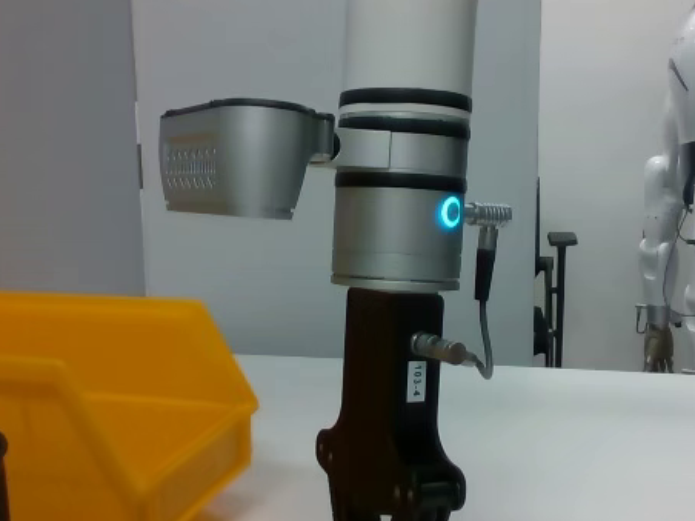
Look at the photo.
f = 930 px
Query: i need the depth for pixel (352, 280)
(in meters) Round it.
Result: roughly 0.37 m
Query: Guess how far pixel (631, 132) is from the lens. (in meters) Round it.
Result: roughly 2.60 m
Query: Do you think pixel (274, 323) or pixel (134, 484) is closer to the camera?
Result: pixel (134, 484)
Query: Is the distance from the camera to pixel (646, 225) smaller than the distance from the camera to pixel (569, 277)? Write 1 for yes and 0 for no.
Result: 1
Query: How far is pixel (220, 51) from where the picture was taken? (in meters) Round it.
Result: roughly 0.92 m
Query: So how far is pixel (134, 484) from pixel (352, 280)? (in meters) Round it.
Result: roughly 0.15 m
